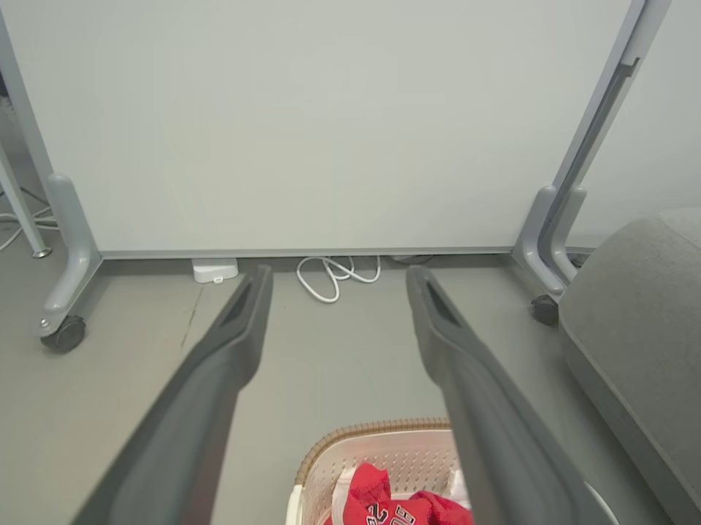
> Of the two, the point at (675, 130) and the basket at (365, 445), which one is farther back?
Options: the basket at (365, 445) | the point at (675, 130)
the point at (675, 130)
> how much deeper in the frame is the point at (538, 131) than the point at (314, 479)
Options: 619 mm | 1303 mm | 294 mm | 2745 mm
294 mm
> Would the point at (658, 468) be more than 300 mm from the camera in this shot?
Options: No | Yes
Yes
